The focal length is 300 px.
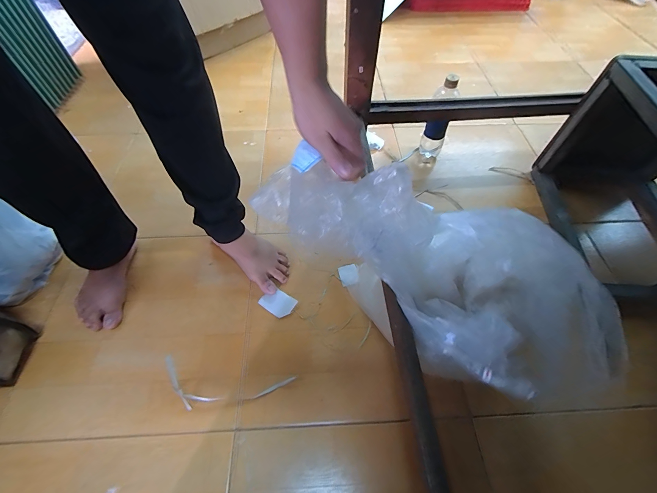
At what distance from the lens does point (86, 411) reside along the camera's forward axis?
513 mm

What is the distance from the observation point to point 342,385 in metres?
0.525

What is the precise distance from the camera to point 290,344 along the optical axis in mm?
575

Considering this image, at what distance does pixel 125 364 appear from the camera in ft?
1.771

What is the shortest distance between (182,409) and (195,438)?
52 mm

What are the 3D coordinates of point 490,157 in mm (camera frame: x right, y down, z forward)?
(466, -257, 860)

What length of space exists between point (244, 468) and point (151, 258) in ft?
1.525

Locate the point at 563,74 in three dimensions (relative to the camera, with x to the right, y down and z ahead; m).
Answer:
(0.857, -0.628, 1.089)

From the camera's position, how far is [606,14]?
1.350 metres

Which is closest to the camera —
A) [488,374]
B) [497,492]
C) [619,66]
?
[488,374]

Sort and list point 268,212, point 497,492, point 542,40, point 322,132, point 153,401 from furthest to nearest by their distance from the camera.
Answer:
point 542,40, point 153,401, point 497,492, point 268,212, point 322,132

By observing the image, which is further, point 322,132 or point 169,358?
point 169,358

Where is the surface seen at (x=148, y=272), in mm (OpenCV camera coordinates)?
(-396, 57, 657)

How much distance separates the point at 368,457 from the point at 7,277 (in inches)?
28.68

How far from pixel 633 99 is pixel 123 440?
106.3 cm

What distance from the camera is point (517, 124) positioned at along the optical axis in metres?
0.939

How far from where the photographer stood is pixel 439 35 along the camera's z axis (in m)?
1.250

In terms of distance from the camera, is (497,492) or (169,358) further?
(169,358)

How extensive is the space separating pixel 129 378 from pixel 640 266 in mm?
1100

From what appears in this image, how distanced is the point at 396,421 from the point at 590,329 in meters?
0.307

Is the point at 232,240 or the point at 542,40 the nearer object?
the point at 232,240

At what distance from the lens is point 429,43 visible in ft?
3.963

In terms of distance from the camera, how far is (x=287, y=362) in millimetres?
556
